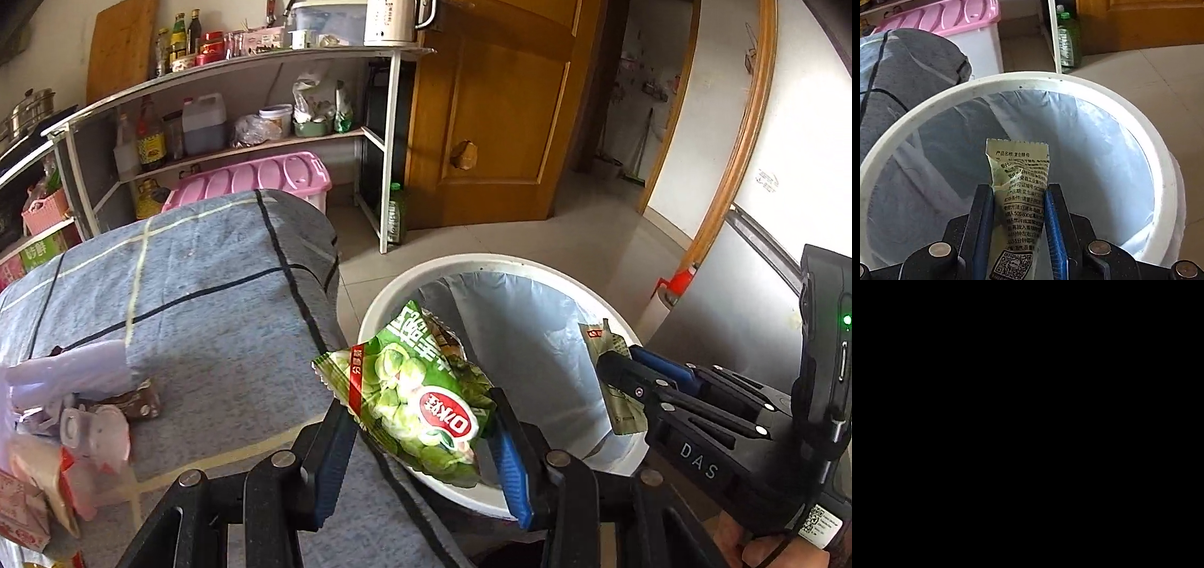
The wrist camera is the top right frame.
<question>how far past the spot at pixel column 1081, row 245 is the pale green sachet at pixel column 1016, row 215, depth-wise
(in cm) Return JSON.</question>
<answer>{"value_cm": 3.1}</answer>
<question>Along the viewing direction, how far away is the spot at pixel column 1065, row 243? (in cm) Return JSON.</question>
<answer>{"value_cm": 8.3}</answer>
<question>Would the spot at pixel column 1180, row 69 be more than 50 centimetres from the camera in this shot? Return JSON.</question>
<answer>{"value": true}</answer>
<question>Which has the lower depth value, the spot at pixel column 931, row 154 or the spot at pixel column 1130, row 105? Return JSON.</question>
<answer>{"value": "spot at pixel column 1130, row 105"}</answer>
